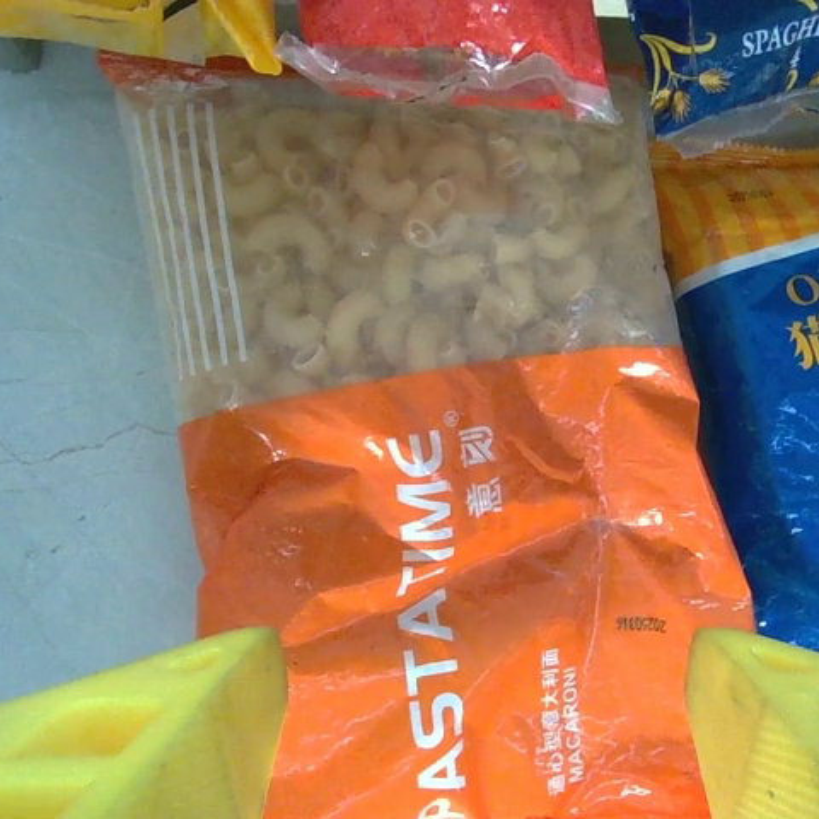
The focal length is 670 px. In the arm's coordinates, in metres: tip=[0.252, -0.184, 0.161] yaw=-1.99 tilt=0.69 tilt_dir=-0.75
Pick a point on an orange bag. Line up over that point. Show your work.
Orange bag: at (459, 514)
Spot straight below the gripper: (392, 603)
Offset right in the picture: about 0.019 m
Offset up in the picture: about 0.025 m
Picture right, in the arm's axes = (cos(yaw), sin(yaw)) = (cos(-1.99), sin(-1.99)) = (-0.407, -0.913)
Picture up, in the arm's axes = (-sin(yaw), cos(yaw)) = (0.913, -0.407)
Move = offset right * picture right + offset up * picture up = 0.019 * (-0.407, -0.913) + 0.025 * (0.913, -0.407) = (0.015, -0.028) m
New position = tip + move = (0.252, -0.184) + (0.015, -0.028) = (0.267, -0.212) m
Distance to move = sqrt(0.015^2 + (-0.028)^2) = 0.032 m
Lined up before the move (within 0.02 m)? 0.032 >= 0.02, so no
